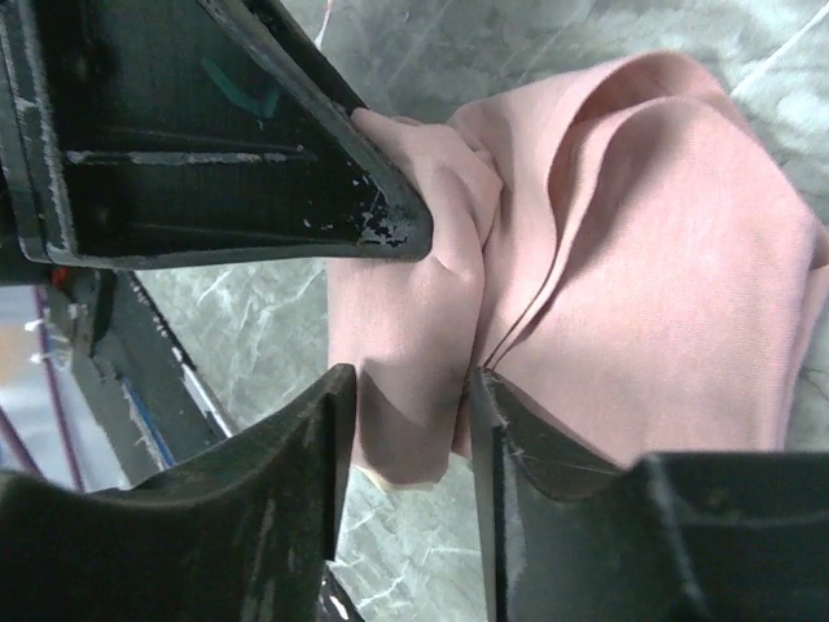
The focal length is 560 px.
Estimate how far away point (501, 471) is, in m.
0.088
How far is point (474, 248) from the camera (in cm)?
13.8
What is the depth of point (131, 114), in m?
0.113
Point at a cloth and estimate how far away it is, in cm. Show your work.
Position in the image: (622, 279)
Edge pixels: (330, 293), (828, 238)
Apparent span = √((828 - 330)² + (293 - 238)²) = 501 px
Real span ≈ 11.5 cm
Depth = focal length × real span / apparent span = 560 × 11.5 / 501 = 12.9 cm
